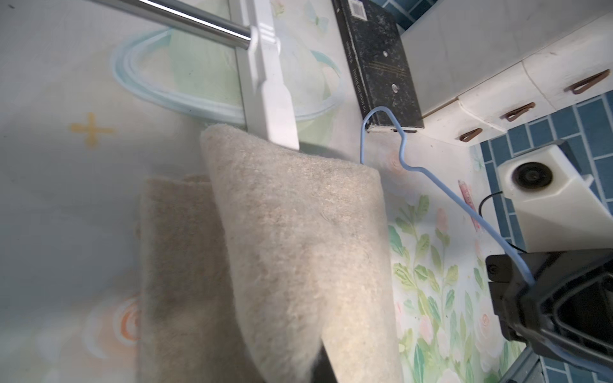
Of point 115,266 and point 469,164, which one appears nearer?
point 115,266

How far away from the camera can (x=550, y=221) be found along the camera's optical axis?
0.148 m

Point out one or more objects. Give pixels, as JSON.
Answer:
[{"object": "scarf", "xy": [292, 232]}]

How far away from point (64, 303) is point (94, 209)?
5.6 centimetres

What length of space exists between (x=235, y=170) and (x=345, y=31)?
1.099 ft

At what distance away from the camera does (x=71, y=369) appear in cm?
12.9

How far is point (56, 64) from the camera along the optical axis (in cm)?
15.0

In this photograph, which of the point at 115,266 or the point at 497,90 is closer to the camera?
the point at 115,266

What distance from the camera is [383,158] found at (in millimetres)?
344

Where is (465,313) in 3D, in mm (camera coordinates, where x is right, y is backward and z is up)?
(312, -401, -189)

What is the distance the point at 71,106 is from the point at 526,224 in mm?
337

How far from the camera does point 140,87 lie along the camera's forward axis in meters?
0.176

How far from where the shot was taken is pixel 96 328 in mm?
137

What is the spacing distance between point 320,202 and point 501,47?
0.387 m

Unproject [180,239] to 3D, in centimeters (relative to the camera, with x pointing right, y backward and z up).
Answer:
(-8.2, -14.8, -2.2)

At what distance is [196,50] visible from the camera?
20.7 centimetres

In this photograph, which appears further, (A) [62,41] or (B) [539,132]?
(B) [539,132]

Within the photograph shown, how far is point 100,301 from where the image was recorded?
0.461 ft
